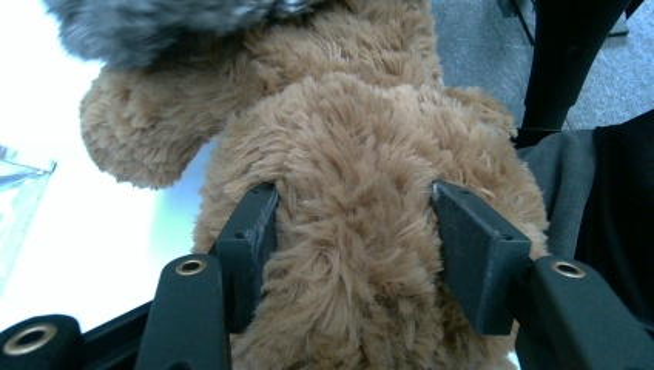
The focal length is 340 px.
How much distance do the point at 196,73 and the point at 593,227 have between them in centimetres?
30.7

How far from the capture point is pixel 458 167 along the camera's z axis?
9.8 cm

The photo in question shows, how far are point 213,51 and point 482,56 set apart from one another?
1185 mm

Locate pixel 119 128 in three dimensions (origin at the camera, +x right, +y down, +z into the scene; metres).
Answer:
(-0.093, -0.025, 0.148)

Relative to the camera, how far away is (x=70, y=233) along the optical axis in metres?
0.227

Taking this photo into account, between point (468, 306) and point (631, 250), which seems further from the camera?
point (631, 250)

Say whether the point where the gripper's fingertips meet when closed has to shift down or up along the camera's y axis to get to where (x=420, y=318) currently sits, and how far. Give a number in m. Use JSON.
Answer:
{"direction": "down", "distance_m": 0.026}

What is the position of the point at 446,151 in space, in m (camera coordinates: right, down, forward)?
(0.035, -0.010, 0.099)

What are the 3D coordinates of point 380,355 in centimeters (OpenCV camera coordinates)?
(1.3, 4.2, 8.2)

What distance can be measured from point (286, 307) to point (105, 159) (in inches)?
5.33

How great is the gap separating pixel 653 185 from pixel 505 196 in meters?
0.224

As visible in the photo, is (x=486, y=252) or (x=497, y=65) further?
(x=497, y=65)

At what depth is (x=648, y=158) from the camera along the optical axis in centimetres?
24.5

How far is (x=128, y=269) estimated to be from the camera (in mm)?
210

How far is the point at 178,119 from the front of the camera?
14.6 centimetres

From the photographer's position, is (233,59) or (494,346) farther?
(233,59)

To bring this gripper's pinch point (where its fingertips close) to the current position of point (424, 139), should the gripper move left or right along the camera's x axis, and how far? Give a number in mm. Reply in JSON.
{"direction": "right", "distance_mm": 19}

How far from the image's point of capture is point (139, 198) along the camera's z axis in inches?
9.20

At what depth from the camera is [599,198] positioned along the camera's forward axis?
0.895 ft

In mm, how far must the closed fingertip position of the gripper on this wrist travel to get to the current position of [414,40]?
89

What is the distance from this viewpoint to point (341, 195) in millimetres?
89

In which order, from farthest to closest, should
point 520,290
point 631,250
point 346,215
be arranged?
1. point 631,250
2. point 346,215
3. point 520,290

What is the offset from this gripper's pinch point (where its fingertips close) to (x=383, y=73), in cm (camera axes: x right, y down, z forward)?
(1.3, -5.3, 2.1)

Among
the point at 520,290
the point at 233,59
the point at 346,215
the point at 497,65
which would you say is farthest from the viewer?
the point at 497,65

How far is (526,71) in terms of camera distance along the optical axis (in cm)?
105.8

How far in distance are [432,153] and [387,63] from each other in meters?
0.057

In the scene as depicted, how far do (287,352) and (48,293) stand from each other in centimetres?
21.3
